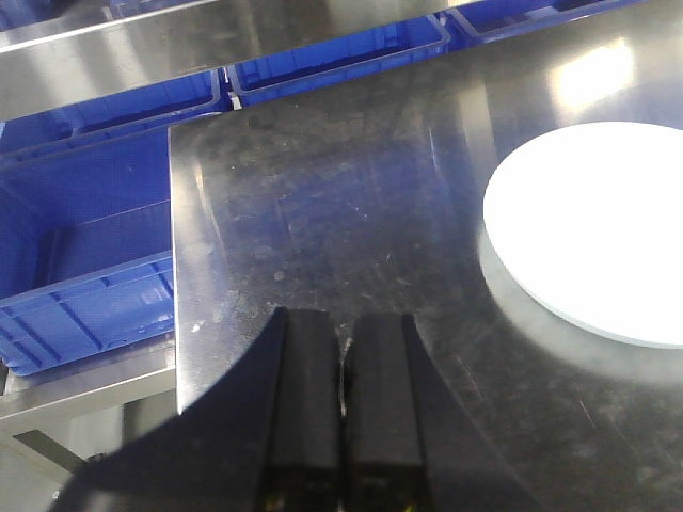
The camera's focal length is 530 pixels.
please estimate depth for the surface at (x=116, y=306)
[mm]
~769mm.
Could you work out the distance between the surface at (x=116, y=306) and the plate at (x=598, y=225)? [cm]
~64.9cm.
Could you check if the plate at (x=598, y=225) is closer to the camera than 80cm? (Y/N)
Y.
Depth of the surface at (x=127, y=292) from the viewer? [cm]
~75.3cm.
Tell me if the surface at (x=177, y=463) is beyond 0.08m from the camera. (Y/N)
N.
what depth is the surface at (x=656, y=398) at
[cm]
~27.6cm.
